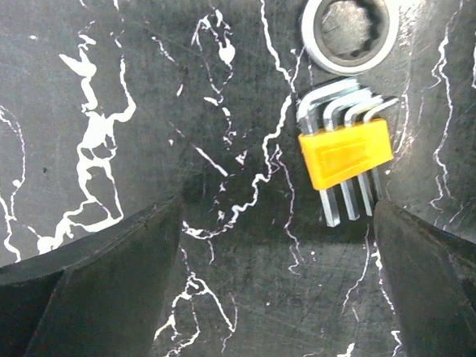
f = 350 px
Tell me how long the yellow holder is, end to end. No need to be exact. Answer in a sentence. It's 34 millimeters long.
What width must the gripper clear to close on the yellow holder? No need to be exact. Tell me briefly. Probably around 20 millimeters.
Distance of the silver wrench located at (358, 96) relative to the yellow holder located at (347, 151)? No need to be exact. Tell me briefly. Straight line: 21 millimeters.
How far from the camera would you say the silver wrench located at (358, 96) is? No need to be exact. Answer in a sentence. Its depth is about 132 millimeters.
